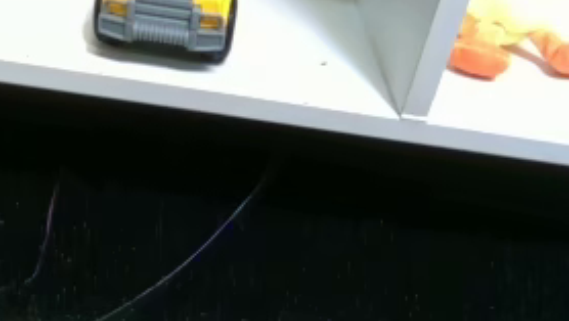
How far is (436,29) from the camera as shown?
28.5cm

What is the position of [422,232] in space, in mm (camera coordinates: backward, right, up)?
(-399, 80, -42)

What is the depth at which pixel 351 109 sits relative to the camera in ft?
0.979

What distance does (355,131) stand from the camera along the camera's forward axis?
30.3 cm

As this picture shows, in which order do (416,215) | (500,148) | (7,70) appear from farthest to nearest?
(416,215) > (500,148) > (7,70)

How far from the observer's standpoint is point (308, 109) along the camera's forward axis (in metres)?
0.296

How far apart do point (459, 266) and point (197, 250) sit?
148 millimetres

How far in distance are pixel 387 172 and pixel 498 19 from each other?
0.125 m

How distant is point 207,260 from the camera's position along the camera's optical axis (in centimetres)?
33.6

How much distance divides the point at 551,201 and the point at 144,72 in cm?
30.0

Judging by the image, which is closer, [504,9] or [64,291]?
[64,291]

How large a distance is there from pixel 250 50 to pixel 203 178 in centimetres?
9.7

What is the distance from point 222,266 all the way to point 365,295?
0.244 feet

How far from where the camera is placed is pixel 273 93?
0.976 ft

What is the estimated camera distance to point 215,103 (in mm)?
291

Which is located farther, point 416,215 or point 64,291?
point 416,215

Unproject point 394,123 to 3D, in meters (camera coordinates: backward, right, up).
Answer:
(-0.303, 0.048, 0.016)

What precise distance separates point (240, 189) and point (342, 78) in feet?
0.347

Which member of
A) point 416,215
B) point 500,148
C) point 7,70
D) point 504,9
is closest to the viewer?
point 7,70

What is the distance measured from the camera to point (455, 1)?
0.279m

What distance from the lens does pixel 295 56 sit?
0.333m

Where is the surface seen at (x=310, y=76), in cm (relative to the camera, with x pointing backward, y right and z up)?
(-31.9, 1.1, 4.0)

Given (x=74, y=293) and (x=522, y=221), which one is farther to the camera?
(x=522, y=221)
